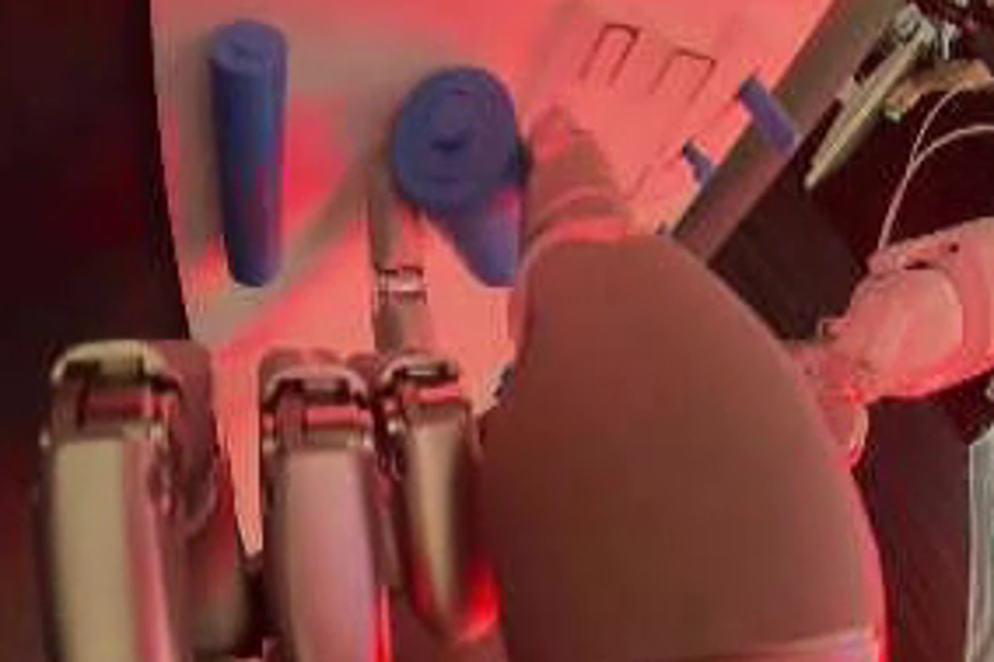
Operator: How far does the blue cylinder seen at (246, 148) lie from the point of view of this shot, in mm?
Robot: 78 mm
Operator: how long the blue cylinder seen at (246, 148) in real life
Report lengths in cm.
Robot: 4.8 cm
